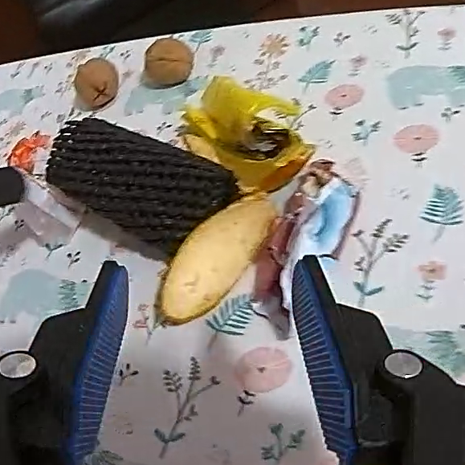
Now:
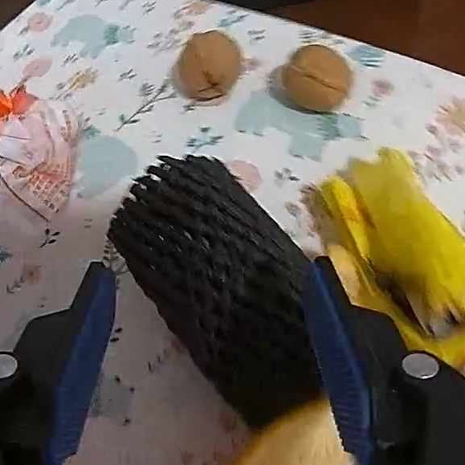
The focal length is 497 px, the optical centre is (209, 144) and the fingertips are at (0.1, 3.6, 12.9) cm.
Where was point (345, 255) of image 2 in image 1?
[200, 139]
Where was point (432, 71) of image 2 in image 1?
[249, 27]
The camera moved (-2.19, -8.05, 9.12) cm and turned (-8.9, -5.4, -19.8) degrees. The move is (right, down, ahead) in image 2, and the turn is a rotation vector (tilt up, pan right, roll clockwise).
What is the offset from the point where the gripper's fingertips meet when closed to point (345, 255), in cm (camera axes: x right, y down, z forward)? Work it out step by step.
Same point in image 1: (200, 139)
Lens distortion: small
Corrected for the turn = (200, 139) rotated by (8.9, 5.4, 19.8) degrees = (262, 68)
Shift in y = 68 - 255 = -187 px
Pixels from centre = 68 - 144 = -76 px
Depth = (focal length * move down - pixels from centre * move ahead) / shift = (497 * (-8.05) - (-76) * 9.12) / (-187) = (-4000.85 - (-693.12)) / (-187) = -3307.73 / (-187) = 17.7 cm
Right of the camera ~ 5.1 cm
Down from the camera ~ 4.2 cm
From the fingertips = (right, down, depth) - fingertips = (5.1, 4.2, 17.7) - (0.1, 3.6, 12.9) = (5.0, 0.6, 4.8) cm
Between the fingers? no
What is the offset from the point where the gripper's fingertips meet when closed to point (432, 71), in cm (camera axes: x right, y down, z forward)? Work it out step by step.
Same point in image 1: (249, 27)
Lens distortion: large, but it has little effect on this depth
Corrected for the turn = (249, 27) rotated by (8.9, 5.4, 19.8) degrees = (353, -29)
Shift in y = -29 - 71 = -100 px
Pixels from centre = -29 - 144 = -173 px
Depth = (focal length * move down - pixels from centre * move ahead) / shift = (497 * (-8.05) - (-173) * 9.12) / (-100) = (-4000.85 - (-1577.76)) / (-100) = -2423.09 / (-100) = 24.2 cm
Right of the camera ~ 11.8 cm
Down from the camera ~ -3.8 cm
From the fingertips = (right, down, depth) - fingertips = (11.8, -3.8, 24.2) - (0.1, 3.6, 12.9) = (11.7, -7.4, 11.3) cm
Between the fingers? no
